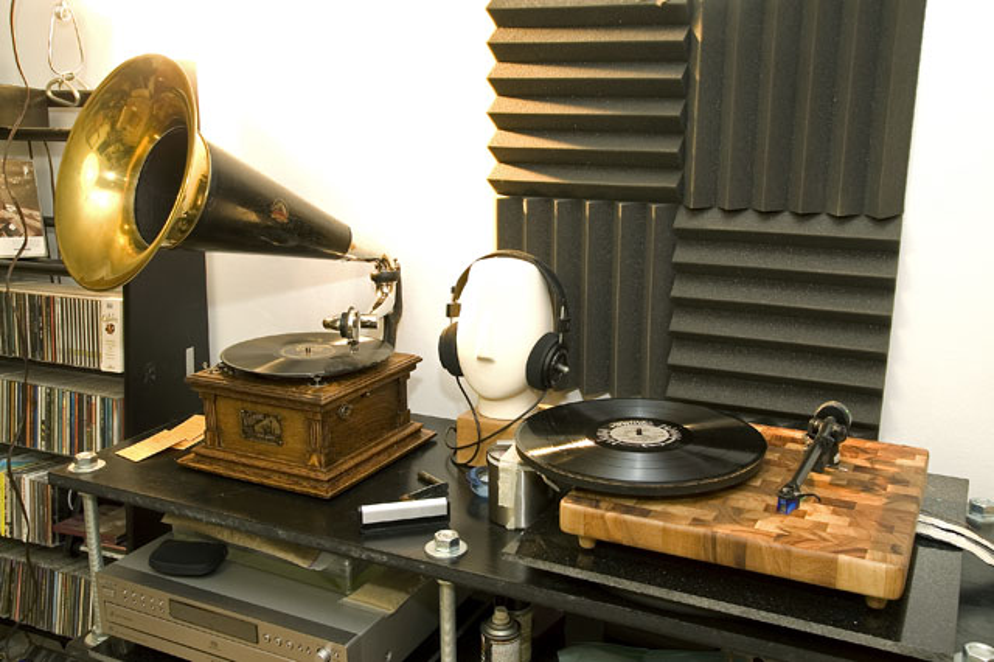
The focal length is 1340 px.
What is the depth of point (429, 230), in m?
2.182
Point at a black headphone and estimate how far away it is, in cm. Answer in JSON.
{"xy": [542, 350], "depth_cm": 185.6}
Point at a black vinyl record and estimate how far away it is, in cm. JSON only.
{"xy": [640, 446], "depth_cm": 162.1}
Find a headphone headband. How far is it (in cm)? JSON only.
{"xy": [545, 277], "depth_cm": 189.1}
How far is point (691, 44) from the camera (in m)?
1.895
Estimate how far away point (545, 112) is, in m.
1.992
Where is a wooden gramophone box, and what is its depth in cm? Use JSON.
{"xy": [306, 428], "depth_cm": 183.9}
